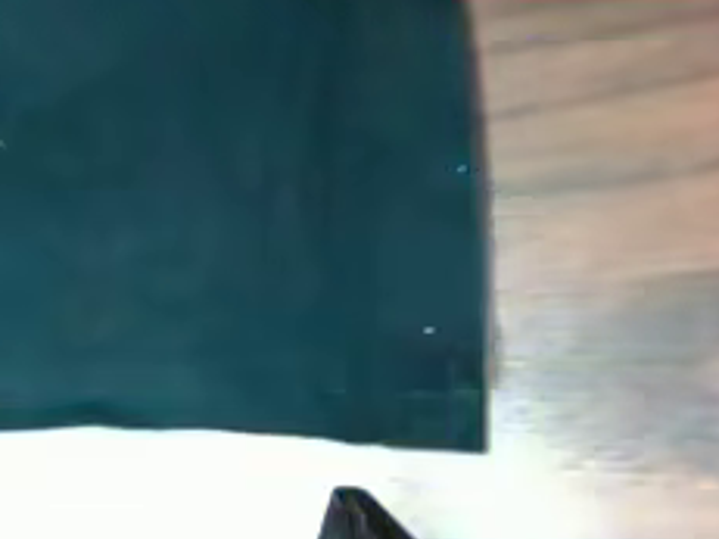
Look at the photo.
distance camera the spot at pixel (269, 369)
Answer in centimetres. 18.0 cm
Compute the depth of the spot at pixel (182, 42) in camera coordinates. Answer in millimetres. 156 mm
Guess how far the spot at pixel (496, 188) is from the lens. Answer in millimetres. 166 mm
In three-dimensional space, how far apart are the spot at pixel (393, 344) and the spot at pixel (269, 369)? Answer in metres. 0.022 m
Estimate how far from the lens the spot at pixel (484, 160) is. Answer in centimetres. 16.4 cm
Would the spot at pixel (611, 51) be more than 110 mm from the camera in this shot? yes
